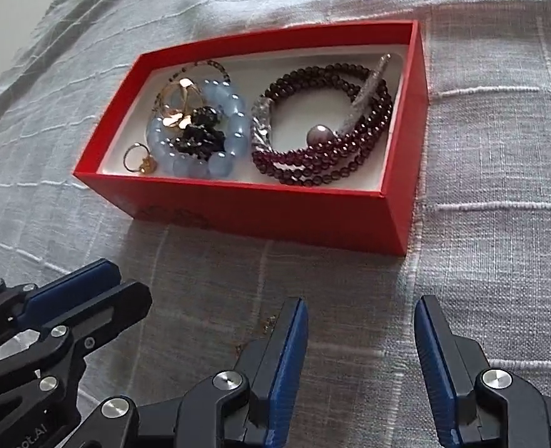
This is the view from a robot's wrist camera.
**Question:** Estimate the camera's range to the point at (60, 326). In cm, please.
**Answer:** Approx. 13.0cm

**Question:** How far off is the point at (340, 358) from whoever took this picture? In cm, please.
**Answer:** Approx. 15.5cm

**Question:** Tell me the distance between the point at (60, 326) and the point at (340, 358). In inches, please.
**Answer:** Approx. 4.5in

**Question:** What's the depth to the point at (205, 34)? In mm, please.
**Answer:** Approx. 309mm

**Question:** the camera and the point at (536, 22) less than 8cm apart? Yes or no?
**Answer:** No

